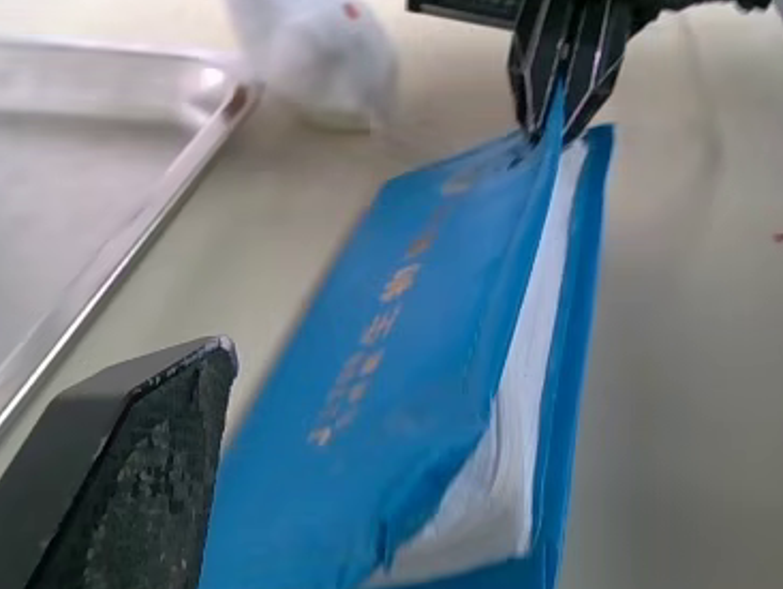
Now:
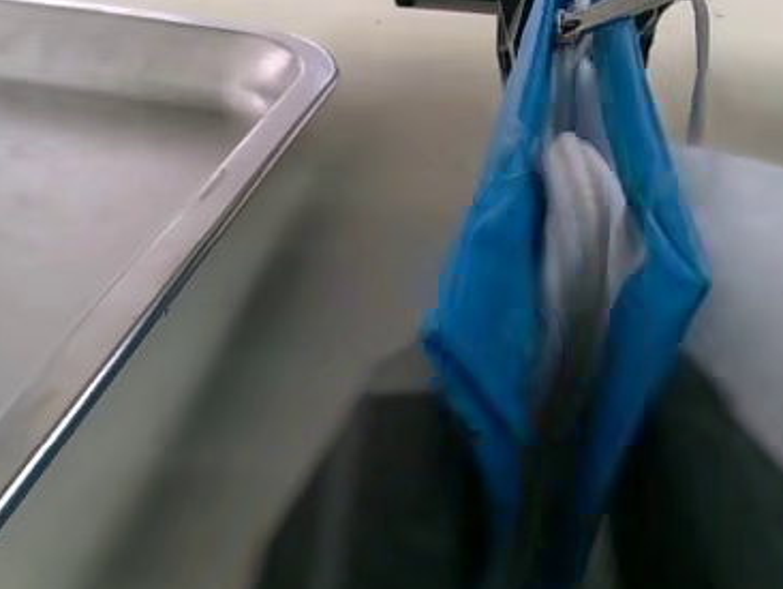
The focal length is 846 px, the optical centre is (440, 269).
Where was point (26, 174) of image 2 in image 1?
[21, 197]
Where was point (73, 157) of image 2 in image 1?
[57, 178]
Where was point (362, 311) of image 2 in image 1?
[257, 298]
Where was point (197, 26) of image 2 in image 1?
[153, 55]
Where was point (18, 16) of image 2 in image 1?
[12, 56]
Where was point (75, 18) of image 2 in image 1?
[57, 54]
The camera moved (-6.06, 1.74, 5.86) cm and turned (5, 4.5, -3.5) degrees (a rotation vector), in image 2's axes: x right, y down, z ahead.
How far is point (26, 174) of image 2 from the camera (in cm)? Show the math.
Same point in image 1: (21, 197)
Lens distortion: small
Without the rotation = (21, 197) rotated by (-5, -4.5, 3.5) degrees = (-60, 241)
Parallax in x = -60 − 26 = -86 px
Pixels from centre = -60 − 440 = -500 px
Depth = (focal length × move right − pixels from centre × move ahead) ÷ parallax = (846 × (-6.06) − (-500) × 5.86) ÷ (-86) = (-5126.76 − (-2930)) ÷ (-86) = -2196.76 ÷ (-86) = 25.5 cm
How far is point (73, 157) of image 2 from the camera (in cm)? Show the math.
Same point in image 1: (57, 178)
Lens distortion: small
Without the rotation = (57, 178) rotated by (-5, -4.5, 3.5) degrees = (-19, 224)
Parallax in x = -19 − 73 = -92 px
Pixels from centre = -19 − 440 = -459 px
Depth = (focal length × move right − pixels from centre × move ahead) ÷ parallax = (846 × (-6.06) − (-459) × 5.86) ÷ (-92) = (-5126.76 − (-2689.74)) ÷ (-92) = -2437.02 ÷ (-92) = 26.5 cm
